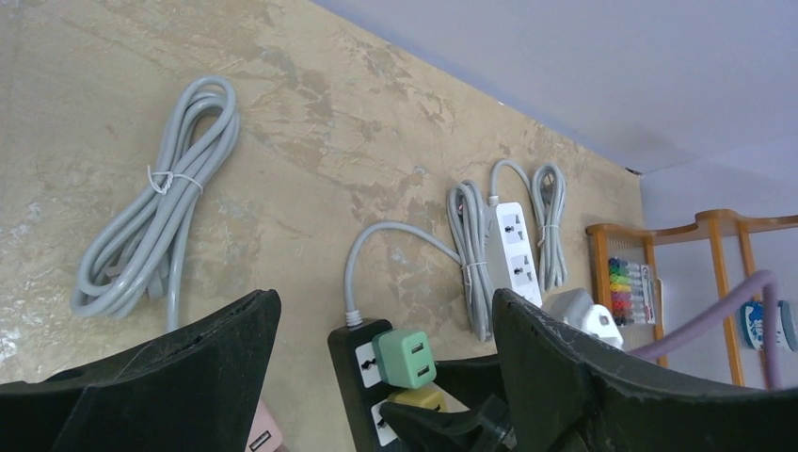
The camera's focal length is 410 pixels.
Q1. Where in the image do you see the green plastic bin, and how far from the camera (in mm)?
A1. Not in this picture

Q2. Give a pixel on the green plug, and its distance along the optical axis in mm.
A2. (406, 358), 302 millimetres

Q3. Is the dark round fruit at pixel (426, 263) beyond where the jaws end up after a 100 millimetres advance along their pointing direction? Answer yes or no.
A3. Dark round fruit not visible

